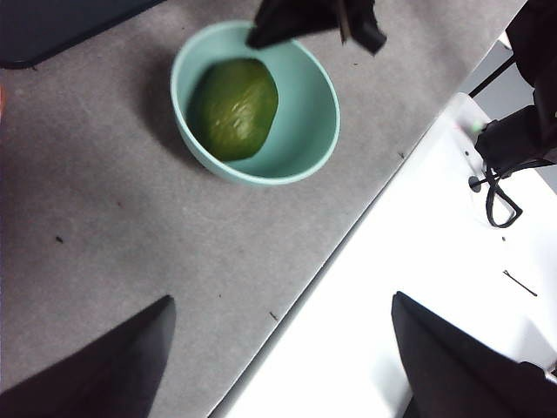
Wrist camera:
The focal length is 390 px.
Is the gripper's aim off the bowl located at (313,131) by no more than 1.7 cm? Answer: no
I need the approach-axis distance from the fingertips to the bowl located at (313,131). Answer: 21.1 cm
